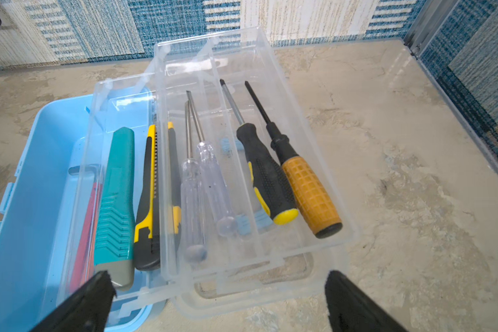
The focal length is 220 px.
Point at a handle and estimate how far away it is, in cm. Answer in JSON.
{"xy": [271, 185], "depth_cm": 15.4}
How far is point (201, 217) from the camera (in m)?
0.159
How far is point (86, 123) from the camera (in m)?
0.340
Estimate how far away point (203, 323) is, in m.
0.227
